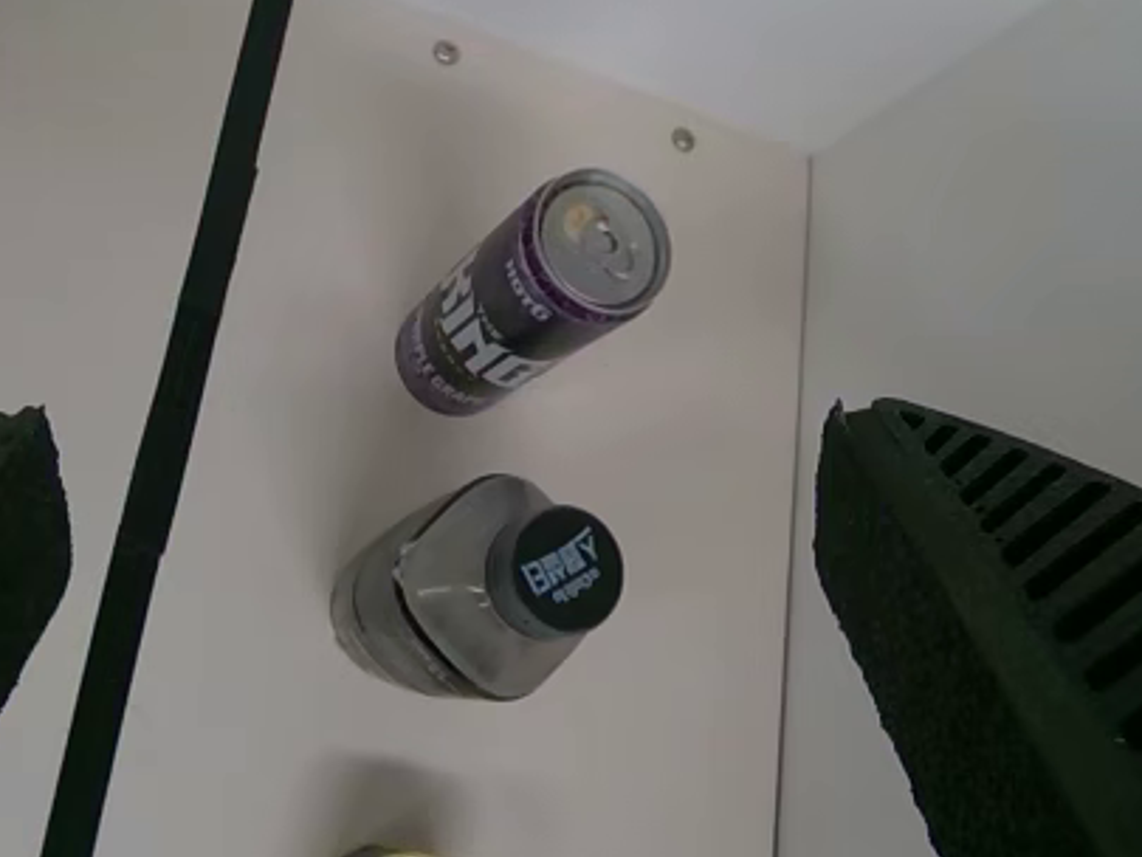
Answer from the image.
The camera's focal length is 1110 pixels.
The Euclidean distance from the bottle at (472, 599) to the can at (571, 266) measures 12 cm.
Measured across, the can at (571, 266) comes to 5 cm.
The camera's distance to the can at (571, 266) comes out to 38 cm.
